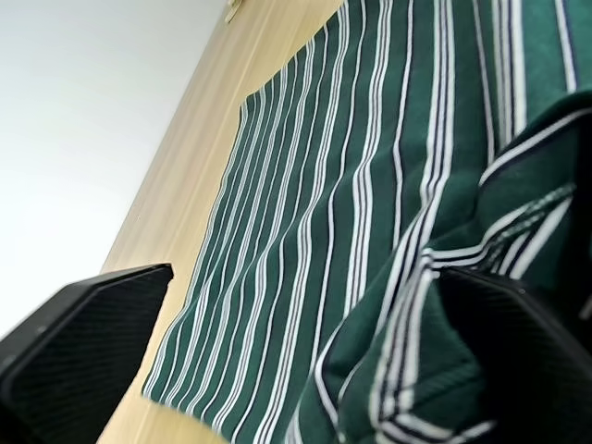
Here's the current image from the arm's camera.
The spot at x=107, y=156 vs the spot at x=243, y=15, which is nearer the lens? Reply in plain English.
The spot at x=243, y=15 is closer to the camera.

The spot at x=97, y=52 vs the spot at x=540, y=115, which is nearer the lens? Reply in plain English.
The spot at x=540, y=115 is closer to the camera.

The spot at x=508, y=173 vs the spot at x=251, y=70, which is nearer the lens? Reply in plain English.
The spot at x=508, y=173 is closer to the camera.

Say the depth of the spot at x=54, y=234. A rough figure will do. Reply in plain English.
Depth: 22 in.

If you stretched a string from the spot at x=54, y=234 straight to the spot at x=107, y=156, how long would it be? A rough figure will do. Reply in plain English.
It's about 8 in.

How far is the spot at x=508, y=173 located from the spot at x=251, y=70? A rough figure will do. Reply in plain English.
Roughly 14 in in a straight line.

